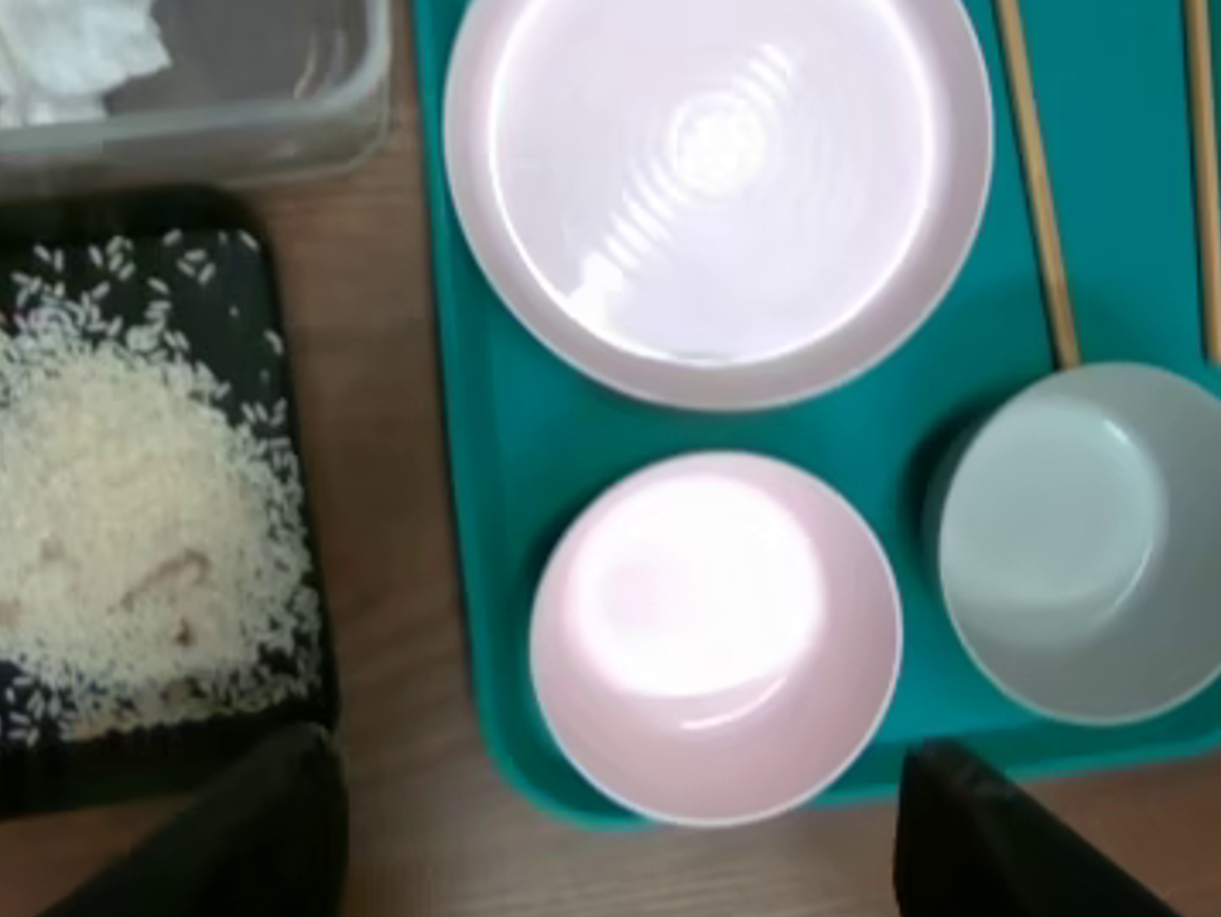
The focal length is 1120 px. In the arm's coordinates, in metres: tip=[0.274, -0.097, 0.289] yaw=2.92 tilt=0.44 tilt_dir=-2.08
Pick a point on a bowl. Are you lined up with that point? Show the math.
Bowl: pixel (716, 614)
Spot straight below the gripper: (510, 460)
Offset right in the image: about 0.073 m
Offset up in the image: about -0.055 m
Image right, in the arm's axes = (cos(yaw), sin(yaw)) = (cos(2.92), sin(2.92)) = (-0.976, 0.220)
Image up, in the arm's axes = (-sin(yaw), cos(yaw)) = (-0.220, -0.976)
Move = offset right * image right + offset up * image up = 0.073 * (-0.976, 0.220) + (-0.055) * (-0.220, -0.976) = (-0.059, 0.070) m
Goal = tip + move = (0.274, -0.097) + (-0.059, 0.070) = (0.215, -0.027) m
Distance to move = sqrt((-0.059)^2 + 0.070^2) = 0.092 m
Lined up (within 0.02 m)? 0.092 >= 0.02, so no
